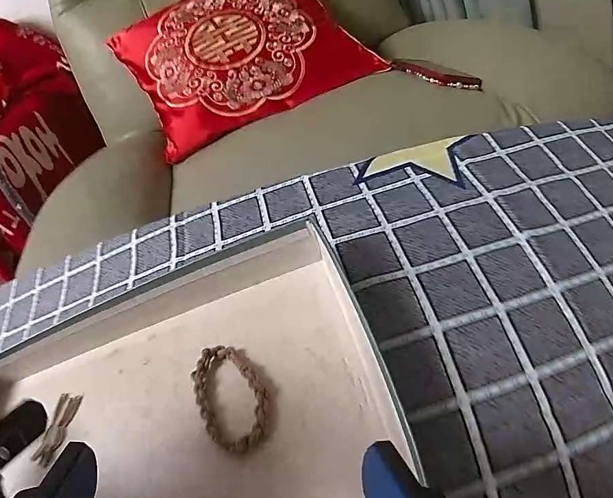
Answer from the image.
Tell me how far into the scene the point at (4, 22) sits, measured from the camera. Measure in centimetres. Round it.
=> 101
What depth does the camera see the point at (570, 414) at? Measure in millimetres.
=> 164
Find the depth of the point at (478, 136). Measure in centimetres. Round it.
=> 33
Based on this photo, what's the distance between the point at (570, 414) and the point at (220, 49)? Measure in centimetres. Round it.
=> 73
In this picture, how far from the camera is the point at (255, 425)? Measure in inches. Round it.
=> 8
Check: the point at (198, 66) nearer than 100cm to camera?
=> yes
